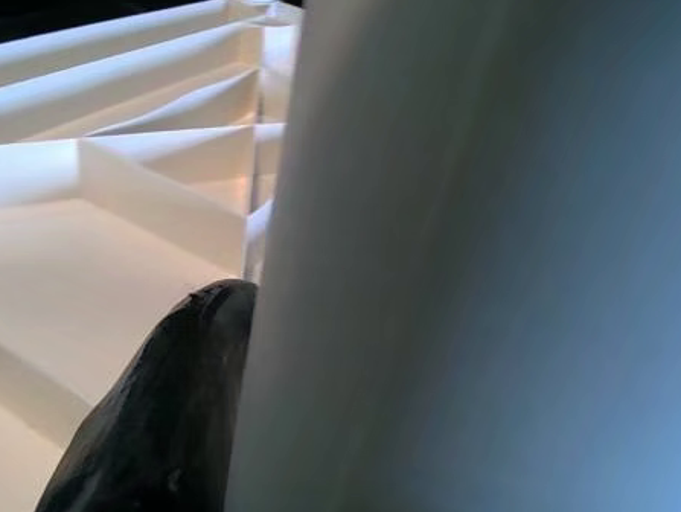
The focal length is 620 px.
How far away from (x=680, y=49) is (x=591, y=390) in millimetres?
27

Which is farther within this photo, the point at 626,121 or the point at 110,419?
the point at 110,419

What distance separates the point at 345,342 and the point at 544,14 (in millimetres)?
31

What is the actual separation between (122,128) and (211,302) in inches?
10.37

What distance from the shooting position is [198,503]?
6.0cm

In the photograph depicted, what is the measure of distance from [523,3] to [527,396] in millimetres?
31

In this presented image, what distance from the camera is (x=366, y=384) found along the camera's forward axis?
5.6cm

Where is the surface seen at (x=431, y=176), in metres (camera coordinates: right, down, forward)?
(0.007, -0.006, 0.048)

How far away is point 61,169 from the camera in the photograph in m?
0.282

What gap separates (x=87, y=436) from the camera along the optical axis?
6.4 cm

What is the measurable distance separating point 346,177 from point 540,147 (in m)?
0.016

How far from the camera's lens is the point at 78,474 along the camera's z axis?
2.37 inches

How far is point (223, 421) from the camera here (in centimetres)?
6.6

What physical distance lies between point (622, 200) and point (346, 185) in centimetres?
2.1

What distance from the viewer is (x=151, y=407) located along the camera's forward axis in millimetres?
63

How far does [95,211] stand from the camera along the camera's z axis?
28.3 centimetres

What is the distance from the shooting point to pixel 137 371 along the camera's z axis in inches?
2.73

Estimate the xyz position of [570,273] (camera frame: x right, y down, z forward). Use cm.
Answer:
(1.8, 0.1, 4.8)

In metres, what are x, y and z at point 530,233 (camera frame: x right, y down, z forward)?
(0.014, -0.002, 0.047)
